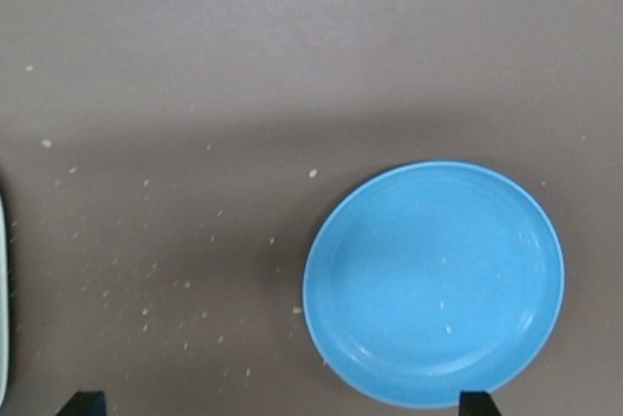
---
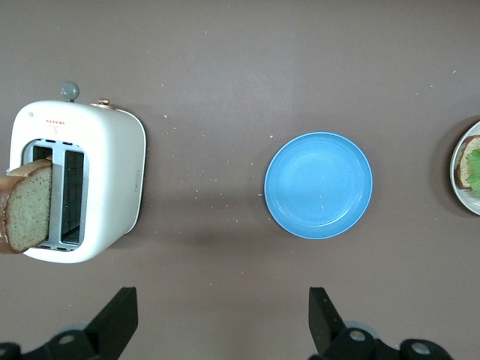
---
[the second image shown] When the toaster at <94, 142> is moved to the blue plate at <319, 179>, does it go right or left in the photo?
right
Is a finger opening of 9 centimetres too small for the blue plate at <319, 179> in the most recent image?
yes
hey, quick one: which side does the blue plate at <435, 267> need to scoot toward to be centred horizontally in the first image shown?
left
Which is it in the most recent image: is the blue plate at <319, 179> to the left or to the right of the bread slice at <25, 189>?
right
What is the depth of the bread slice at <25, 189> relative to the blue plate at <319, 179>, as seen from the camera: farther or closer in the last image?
closer
